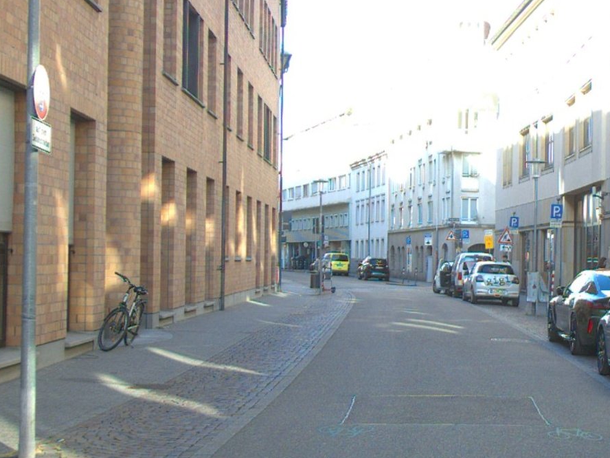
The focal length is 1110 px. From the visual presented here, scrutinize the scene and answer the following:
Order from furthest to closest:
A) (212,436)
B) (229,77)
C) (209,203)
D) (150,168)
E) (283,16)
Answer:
(283,16) → (229,77) → (209,203) → (150,168) → (212,436)

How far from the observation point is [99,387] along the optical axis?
45.8ft

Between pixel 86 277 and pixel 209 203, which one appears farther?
pixel 209 203

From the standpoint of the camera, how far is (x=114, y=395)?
43.4 ft

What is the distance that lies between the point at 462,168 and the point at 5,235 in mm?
55821

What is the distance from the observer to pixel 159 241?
23448mm

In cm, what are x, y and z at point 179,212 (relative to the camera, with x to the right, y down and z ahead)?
(-280, -34, 2567)

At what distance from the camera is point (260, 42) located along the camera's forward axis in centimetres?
4329

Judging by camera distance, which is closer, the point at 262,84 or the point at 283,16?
the point at 262,84

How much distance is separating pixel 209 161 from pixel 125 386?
16.3m

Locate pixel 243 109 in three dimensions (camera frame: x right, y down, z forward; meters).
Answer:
(-2.01, -3.76, 37.48)

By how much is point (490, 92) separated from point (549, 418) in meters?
60.1

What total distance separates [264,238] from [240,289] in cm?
758

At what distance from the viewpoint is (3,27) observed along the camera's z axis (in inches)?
534

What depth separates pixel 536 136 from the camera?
47.4 meters

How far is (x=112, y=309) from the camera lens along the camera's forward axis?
66.9 ft

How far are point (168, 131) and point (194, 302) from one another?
5.40 meters

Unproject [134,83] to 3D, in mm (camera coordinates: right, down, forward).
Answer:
(-3032, -2490, 20667)

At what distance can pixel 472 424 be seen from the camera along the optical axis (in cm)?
1005

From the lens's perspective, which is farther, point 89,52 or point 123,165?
point 123,165

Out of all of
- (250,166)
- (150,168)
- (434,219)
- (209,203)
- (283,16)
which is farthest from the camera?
(434,219)

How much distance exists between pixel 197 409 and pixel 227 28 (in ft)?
71.5

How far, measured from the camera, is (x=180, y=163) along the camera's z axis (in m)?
25.7
